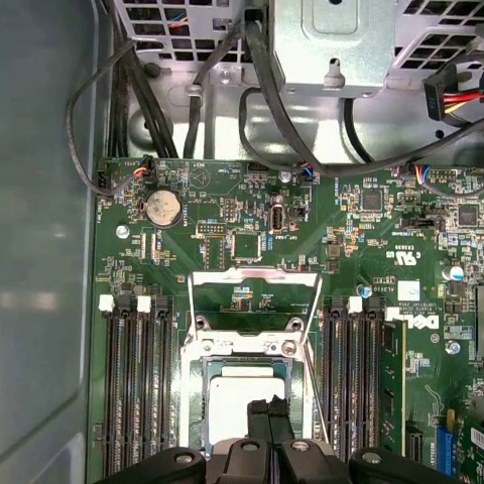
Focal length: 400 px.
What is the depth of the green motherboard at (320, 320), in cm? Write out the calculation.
True size ≈ 22.5 cm
Opposite edges: (91, 320), (476, 321)
Size in the image = √((476 - 91)² + (321 - 320)²) = 385 px
Distance = focal length · true size / size in the image = 400 · 22.5 / 385 = 23.4 cm
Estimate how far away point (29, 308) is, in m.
0.166
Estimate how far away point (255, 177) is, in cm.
23.7
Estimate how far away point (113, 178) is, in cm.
23.5
